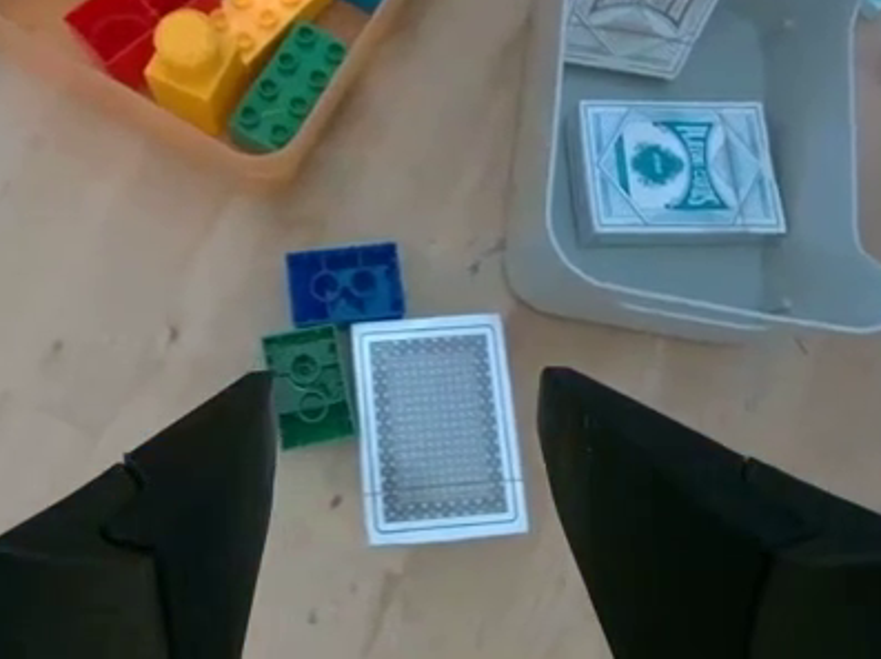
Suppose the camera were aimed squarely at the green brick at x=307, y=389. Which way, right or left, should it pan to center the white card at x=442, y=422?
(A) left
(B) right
(B) right
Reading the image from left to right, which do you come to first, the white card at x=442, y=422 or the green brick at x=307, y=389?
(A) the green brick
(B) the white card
(A) the green brick
